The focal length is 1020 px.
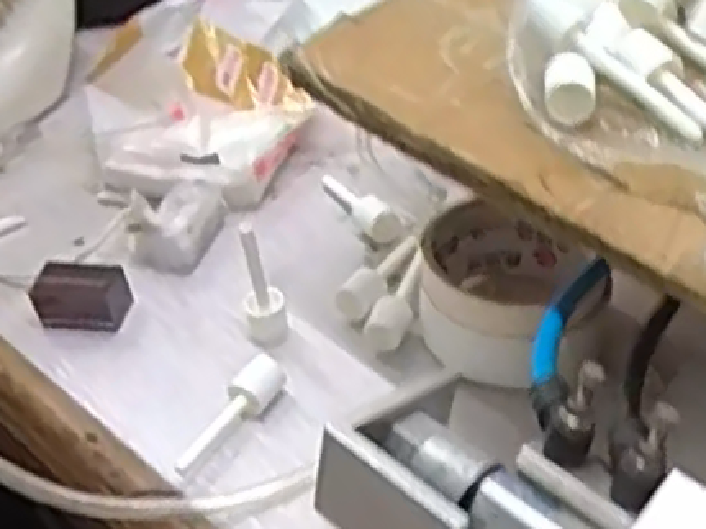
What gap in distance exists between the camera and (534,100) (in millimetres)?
357

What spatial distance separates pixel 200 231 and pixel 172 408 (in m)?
0.110

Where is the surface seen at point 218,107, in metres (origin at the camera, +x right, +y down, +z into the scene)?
(-0.070, -0.084, 0.585)

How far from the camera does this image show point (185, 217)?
543 millimetres

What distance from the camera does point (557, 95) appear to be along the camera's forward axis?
1.199 ft

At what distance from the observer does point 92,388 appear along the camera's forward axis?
49.3 cm

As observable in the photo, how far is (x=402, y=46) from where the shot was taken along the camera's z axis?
0.427 metres

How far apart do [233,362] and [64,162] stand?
170mm

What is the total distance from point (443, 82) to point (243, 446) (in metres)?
0.181

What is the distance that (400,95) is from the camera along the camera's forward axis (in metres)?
0.407

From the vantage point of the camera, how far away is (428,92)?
1.328ft

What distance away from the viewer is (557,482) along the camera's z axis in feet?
0.980

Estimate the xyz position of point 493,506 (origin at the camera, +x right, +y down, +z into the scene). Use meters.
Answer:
(0.043, 0.073, 0.300)

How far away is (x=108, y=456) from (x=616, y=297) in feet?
0.777

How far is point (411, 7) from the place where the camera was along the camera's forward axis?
445 mm

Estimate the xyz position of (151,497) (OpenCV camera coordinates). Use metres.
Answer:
(-0.080, 0.095, 0.424)
